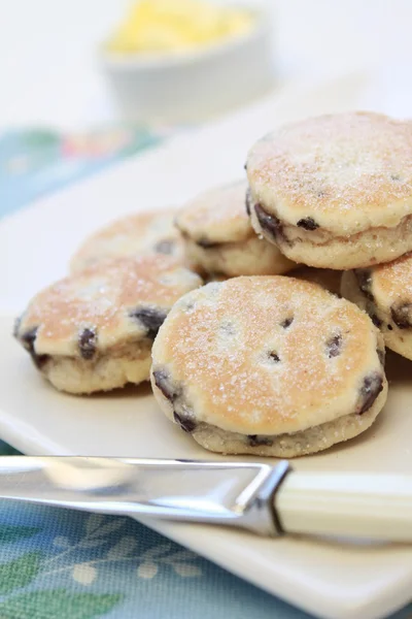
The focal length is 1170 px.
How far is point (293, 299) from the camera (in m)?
0.339
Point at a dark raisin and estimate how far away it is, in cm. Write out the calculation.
Location: (370, 391)
Edges: (359, 414), (377, 372)
Apparent size = √((377 - 359)² + (414 - 372)²) = 46 px
True size ≈ 1.2 cm
Distance from the camera = focal length · true size / apparent size = 1170 · 1.2 / 46 = 30.5 cm
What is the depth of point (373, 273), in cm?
33.8
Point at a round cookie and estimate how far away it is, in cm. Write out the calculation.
Location: (269, 367)
Edges: (153, 357), (384, 376)
Apparent size = √((384 - 153)² + (376 - 357)²) = 232 px
True size ≈ 6.4 cm
Distance from the camera = focal length · true size / apparent size = 1170 · 6.4 / 232 = 32.3 cm
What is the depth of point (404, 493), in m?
0.281
